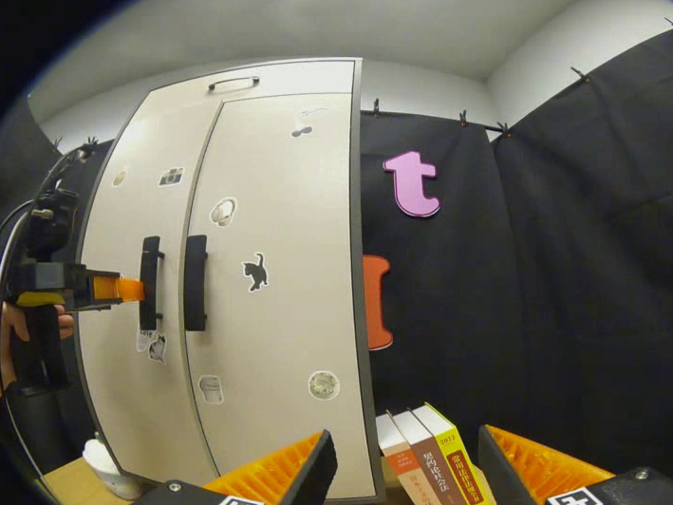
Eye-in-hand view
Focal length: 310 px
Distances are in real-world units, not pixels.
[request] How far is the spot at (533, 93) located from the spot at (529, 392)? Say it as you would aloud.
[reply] One hundred seventy centimetres.
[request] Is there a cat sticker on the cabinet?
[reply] Yes, there is a black cat sticker on one of the doors.
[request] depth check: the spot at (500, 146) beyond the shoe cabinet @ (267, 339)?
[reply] Yes.
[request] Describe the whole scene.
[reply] A pale two-door cabinet with dark handles and scattered stickers stands in front of black curtains. A gripper with orange fingers is at the handle of the left door, and another pair of orange fingers shows at the bottom edge. To the right are a pink letter t, a red-orange shape and a few upright books.
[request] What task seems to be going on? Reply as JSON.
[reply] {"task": "opening a cabinet door by its handle"}
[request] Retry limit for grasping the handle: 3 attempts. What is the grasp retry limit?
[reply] 3 attempts
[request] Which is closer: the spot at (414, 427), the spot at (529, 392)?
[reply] The spot at (414, 427).
